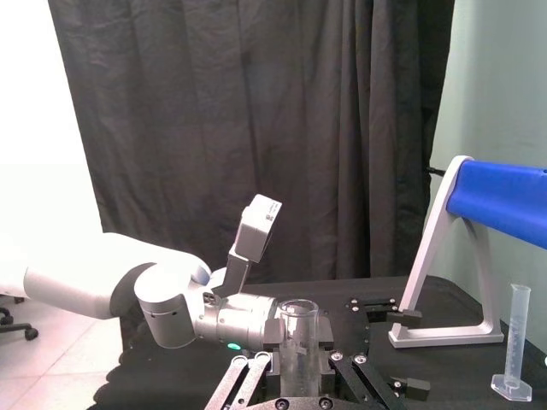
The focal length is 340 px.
- Give a pixel on a test tube, and its distance along the optical axis in m.
- (297, 334), 0.15 m
